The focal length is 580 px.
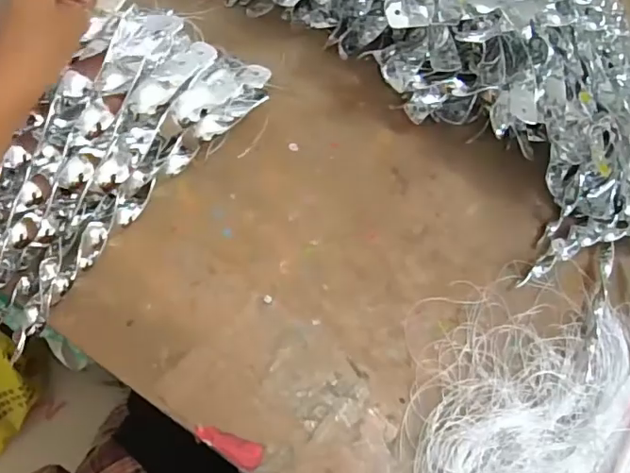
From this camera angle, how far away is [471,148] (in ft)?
1.659

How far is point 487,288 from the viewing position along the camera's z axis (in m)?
0.462

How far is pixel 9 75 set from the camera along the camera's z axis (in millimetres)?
290

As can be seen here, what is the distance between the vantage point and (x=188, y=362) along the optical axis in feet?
1.258

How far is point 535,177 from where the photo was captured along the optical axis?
515 mm

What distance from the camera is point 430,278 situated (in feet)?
1.488

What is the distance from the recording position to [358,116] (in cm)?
50.0

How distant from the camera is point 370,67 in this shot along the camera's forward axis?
1.695 feet
